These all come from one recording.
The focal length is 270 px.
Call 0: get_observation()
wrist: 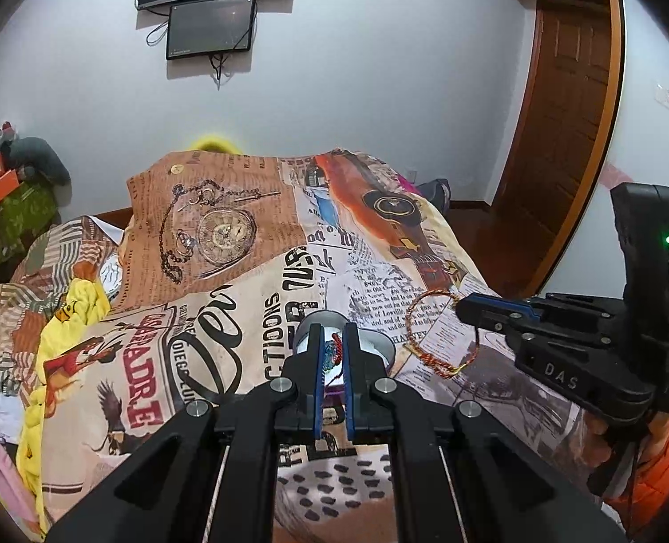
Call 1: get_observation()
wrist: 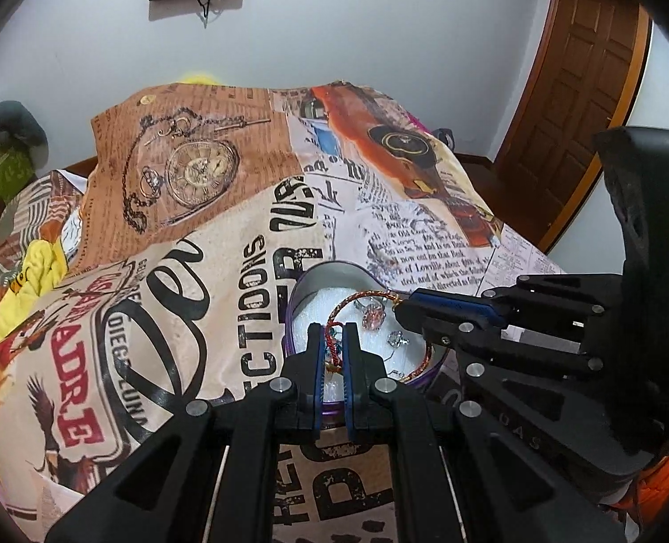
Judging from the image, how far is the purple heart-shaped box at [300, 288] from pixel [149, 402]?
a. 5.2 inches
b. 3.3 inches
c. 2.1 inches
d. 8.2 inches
a
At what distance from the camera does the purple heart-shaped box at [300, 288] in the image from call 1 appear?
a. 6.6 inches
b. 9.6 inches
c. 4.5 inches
a
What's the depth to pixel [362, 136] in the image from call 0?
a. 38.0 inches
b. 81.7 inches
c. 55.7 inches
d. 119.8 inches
c
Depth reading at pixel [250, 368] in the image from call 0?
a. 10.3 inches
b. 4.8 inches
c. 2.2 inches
a
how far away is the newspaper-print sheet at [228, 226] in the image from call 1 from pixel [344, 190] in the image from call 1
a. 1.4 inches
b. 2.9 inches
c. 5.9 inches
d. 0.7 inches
c
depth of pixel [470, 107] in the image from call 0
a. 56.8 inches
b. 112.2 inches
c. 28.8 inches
a
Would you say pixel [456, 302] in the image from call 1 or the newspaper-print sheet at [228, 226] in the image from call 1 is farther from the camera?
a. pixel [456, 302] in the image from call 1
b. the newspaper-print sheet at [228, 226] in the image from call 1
b
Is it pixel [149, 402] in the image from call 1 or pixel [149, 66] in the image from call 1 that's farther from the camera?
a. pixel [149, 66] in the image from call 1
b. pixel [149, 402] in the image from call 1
a
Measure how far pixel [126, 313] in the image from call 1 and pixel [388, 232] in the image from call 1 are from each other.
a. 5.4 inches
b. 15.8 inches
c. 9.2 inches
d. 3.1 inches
c
